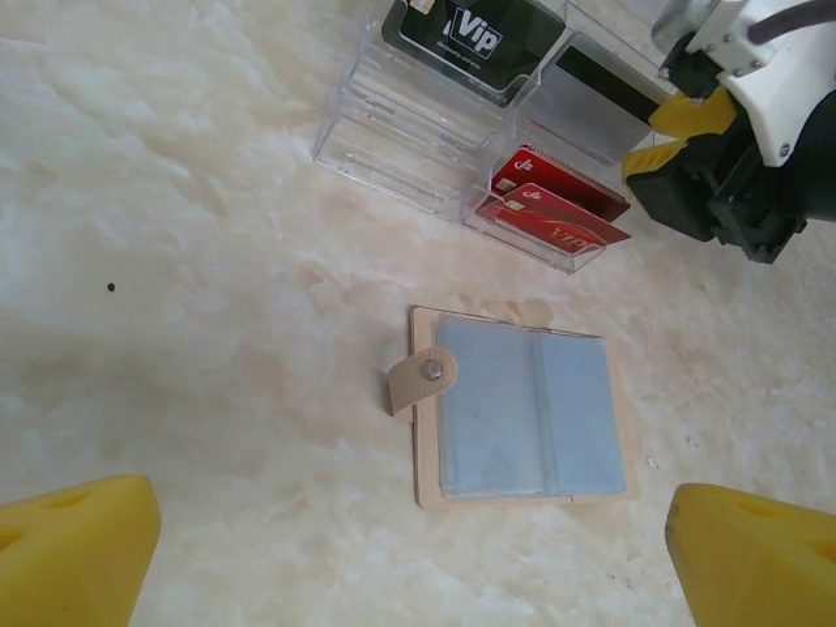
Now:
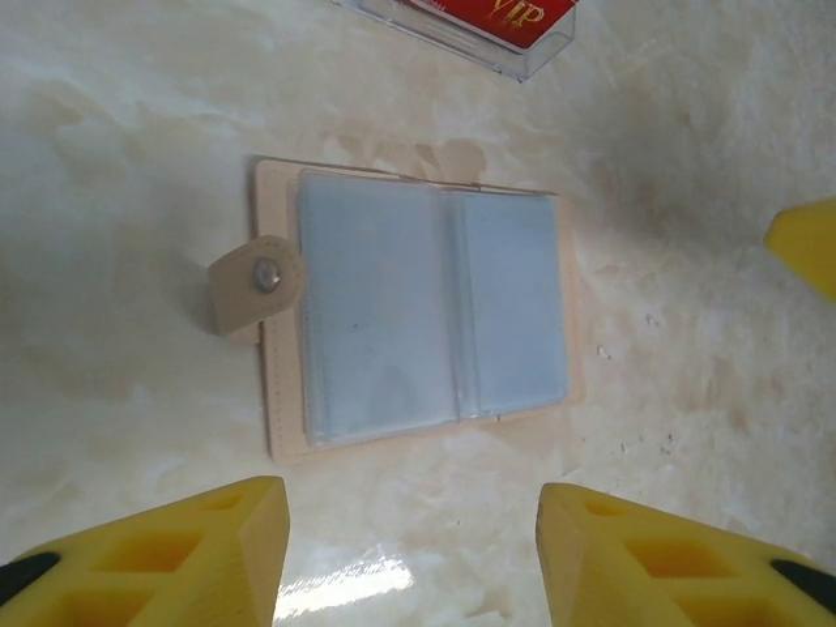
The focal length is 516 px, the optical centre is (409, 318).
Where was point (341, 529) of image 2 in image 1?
[462, 567]
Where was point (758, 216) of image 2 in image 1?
[777, 364]
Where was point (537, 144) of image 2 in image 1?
[588, 303]
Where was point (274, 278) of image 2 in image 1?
[438, 372]
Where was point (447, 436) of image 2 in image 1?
[534, 510]
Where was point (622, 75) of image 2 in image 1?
[647, 256]
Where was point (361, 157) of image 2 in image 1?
[472, 308]
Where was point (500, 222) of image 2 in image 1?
[566, 354]
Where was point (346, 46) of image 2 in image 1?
[462, 240]
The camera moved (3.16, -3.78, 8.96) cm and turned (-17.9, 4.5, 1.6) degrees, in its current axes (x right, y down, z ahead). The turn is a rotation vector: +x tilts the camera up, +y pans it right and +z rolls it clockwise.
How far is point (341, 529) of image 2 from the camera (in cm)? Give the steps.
In image 1: (462, 567)
Lens distortion: small
Corrected for the turn = (462, 567) rotated by (17.9, -4.5, -1.6) degrees = (422, 388)
Shift in y = 388 - 529 = -141 px
Pixels from centre = 388 - 318 = 70 px
Depth = (focal length * move down - pixels from centre * move ahead) / shift = (516 * (-3.78) - 70 * 8.96) / (-141) = (-1950.48 - 627.2) / (-141) = -2577.68 / (-141) = 18.3 cm
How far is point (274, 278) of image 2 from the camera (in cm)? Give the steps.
In image 1: (438, 372)
Lens distortion: small
Corrected for the turn = (438, 372) rotated by (17.9, -4.5, -1.6) degrees = (396, 209)
Shift in x = 396 - 274 = 122 px
Pixels from centre = 396 - 409 = -13 px
Depth = (focal length * move right - pixels from centre * move ahead) / shift = (516 * 3.16 - (-13) * 8.96) / 122 = (1630.56 - (-116.48)) / 122 = 1747.04 / 122 = 14.3 cm
